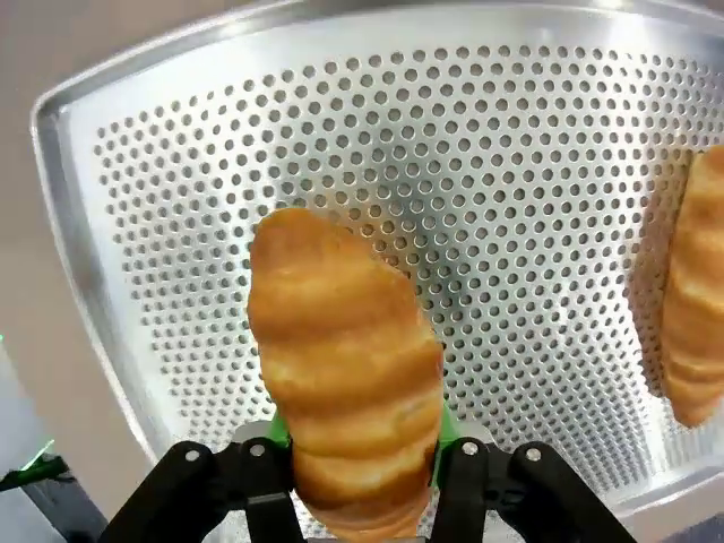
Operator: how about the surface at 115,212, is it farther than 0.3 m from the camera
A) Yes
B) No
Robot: B
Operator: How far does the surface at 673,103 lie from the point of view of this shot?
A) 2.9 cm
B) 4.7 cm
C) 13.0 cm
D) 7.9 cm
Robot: C
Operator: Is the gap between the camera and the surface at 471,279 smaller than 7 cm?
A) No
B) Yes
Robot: A
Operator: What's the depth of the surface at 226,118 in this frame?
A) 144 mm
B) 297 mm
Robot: A
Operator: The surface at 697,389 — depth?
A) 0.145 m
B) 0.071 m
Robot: A
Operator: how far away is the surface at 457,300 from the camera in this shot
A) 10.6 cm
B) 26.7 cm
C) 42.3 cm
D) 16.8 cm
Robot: D
